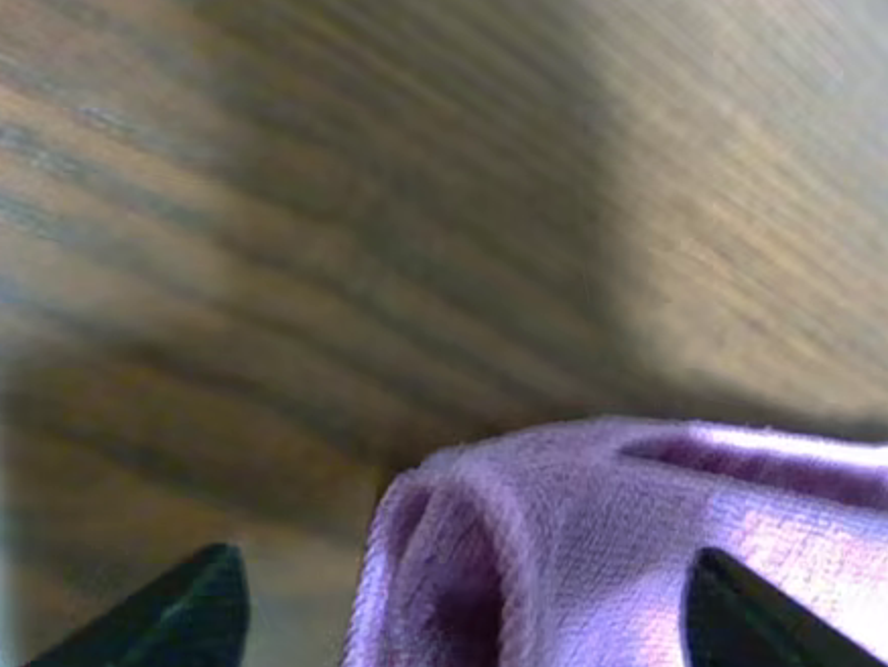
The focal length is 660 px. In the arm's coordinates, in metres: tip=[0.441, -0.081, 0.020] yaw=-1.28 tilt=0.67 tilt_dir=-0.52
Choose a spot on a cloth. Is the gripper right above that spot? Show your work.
Cloth: pixel (541, 533)
Where the gripper would land: (425, 562)
Offset right in the image ≈ 0.016 m
Offset up in the image ≈ 0.005 m
Image right, in the arm's axes = (cos(yaw), sin(yaw)) = (cos(-1.28), sin(-1.28)) = (0.287, -0.958)
Image up, in the arm's axes = (-sin(yaw), cos(yaw)) = (0.958, 0.287)
Move = offset right × image right + offset up × image up = 0.016 × (0.287, -0.958) + 0.005 × (0.958, 0.287) = (0.009, -0.014) m
Target = tip + move = (0.441, -0.081) + (0.009, -0.014) = (0.450, -0.095) m
Length of the move = √(0.009² + (-0.014)²) = 0.017 m
Lined up (within 0.02 m)? 0.017 < 0.02, so yes
